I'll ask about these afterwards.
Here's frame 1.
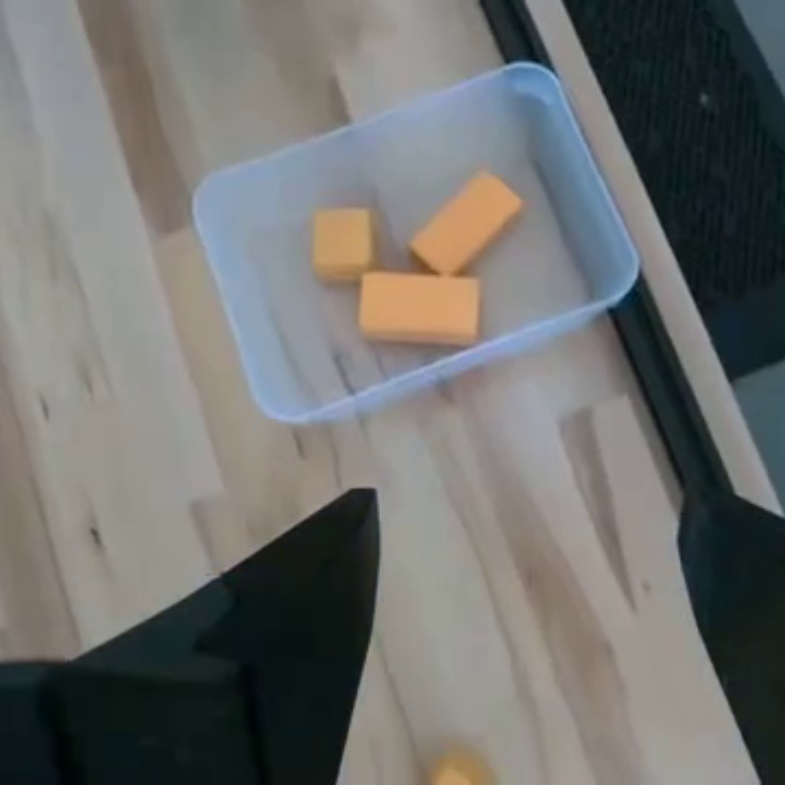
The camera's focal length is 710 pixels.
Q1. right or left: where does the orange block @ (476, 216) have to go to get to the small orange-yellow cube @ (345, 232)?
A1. left

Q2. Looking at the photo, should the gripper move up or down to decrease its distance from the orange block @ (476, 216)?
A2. up

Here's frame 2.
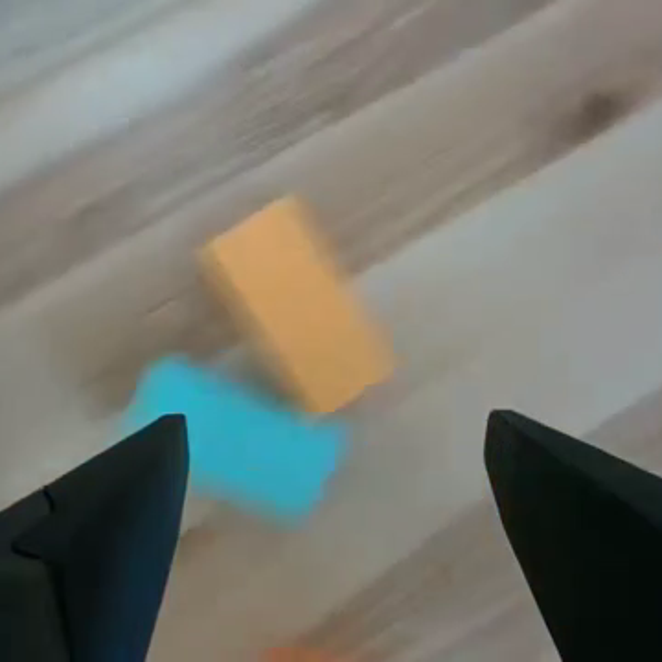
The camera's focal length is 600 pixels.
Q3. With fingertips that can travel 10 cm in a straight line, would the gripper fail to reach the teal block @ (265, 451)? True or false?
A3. False

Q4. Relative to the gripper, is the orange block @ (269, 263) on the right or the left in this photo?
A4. left

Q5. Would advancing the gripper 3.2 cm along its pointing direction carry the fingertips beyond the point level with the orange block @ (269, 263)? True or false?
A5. False

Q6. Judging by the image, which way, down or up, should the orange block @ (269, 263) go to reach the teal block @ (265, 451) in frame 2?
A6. down

